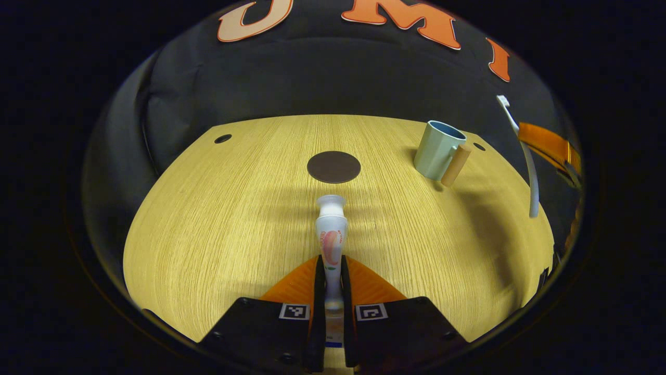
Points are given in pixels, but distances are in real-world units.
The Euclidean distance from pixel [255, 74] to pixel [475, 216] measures twenty-eight inches.
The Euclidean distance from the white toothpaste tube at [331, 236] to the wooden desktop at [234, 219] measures seven inches.
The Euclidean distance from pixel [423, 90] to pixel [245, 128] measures twenty-four inches.
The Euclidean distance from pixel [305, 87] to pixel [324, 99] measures three inches.
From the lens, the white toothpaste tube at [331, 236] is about five inches away.
